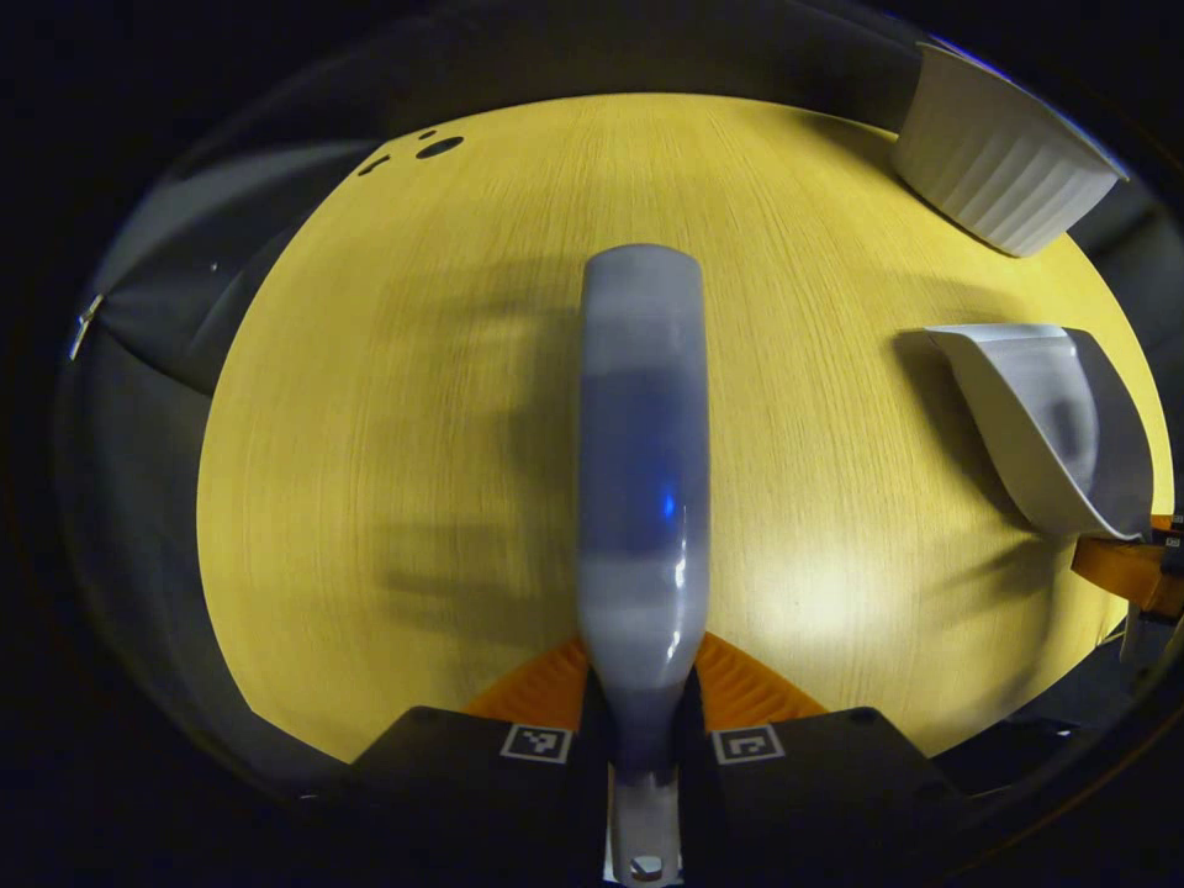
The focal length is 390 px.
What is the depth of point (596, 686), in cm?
9.7
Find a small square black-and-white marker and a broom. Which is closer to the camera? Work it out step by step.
Small square black-and-white marker: pixel (538, 741), depth ~ 6.1 cm
Broom: pixel (643, 456), depth ~ 10.9 cm
Depths: 6.1 < 10.9
Closer to the camera: small square black-and-white marker
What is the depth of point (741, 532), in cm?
15.0
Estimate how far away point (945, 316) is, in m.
0.171
